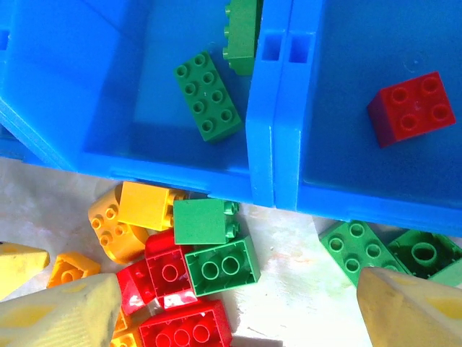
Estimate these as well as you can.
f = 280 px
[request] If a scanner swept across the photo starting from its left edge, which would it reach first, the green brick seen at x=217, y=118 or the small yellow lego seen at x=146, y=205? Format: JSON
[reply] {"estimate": "the small yellow lego"}
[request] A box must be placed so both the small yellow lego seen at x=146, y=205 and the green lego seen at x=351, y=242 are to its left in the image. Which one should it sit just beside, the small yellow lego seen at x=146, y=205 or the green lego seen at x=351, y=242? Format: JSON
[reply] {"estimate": "the green lego"}
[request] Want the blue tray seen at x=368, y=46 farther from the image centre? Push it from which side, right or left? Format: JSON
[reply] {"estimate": "left"}
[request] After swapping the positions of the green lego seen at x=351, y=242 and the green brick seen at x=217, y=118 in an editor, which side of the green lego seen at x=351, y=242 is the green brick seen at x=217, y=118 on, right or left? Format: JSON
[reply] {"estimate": "right"}
